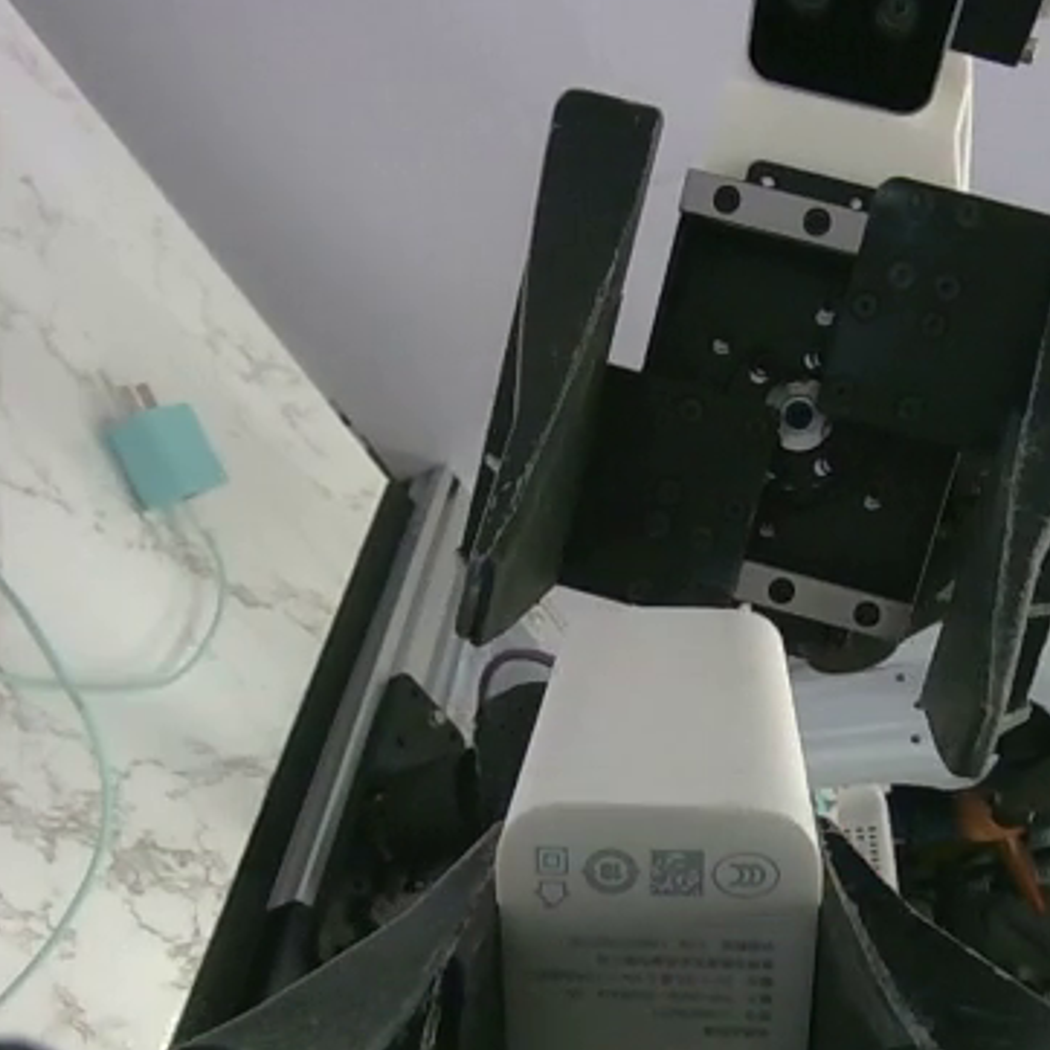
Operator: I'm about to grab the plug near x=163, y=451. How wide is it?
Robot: 1.6 inches
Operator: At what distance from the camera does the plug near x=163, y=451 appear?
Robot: 20.8 inches
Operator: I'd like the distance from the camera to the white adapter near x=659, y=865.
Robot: 4.3 inches
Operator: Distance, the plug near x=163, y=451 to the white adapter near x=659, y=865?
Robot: 19.6 inches
